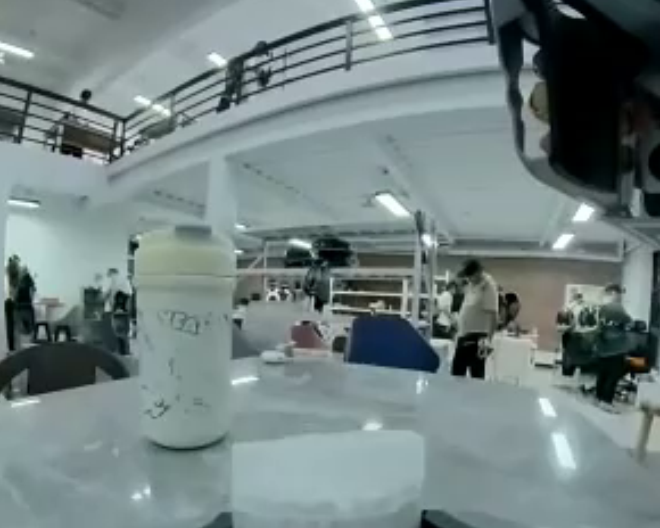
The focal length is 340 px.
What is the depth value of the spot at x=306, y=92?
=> 313.2 cm
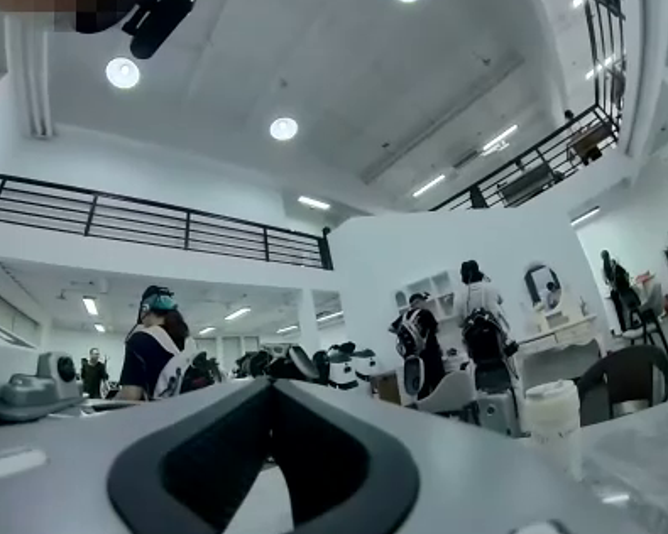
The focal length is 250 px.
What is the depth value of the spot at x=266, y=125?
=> 503.7 cm
